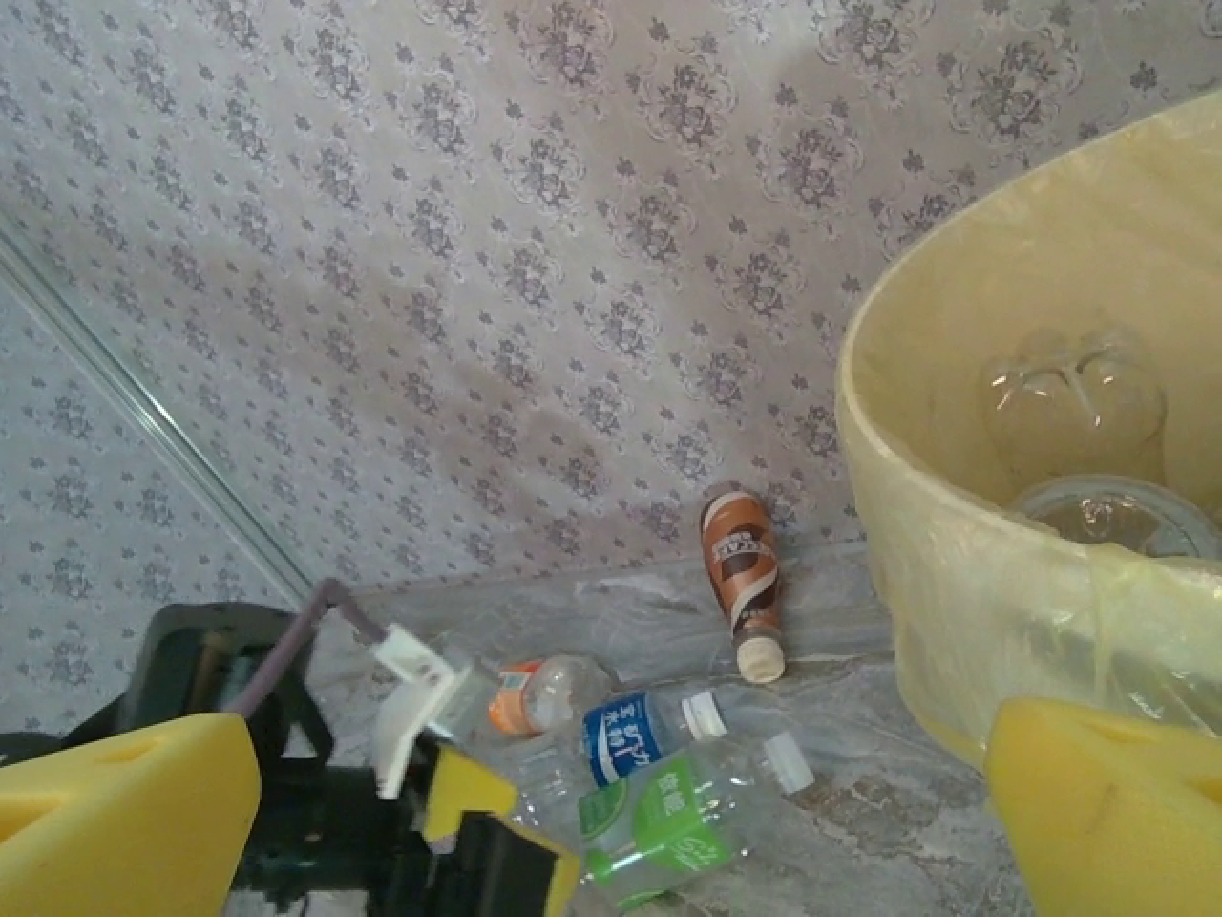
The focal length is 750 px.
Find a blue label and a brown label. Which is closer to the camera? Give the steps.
Blue label: pixel (621, 744), depth ≈ 47.7 cm
Brown label: pixel (736, 526), depth ≈ 60.2 cm
Depths: 47.7 < 60.2
Closer to the camera: blue label
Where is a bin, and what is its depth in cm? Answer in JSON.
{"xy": [1104, 237], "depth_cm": 30.1}
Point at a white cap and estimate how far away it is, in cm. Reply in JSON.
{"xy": [787, 759], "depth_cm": 43.5}
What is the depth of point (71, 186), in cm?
70.6
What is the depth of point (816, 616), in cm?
56.8
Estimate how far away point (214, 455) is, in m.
0.899
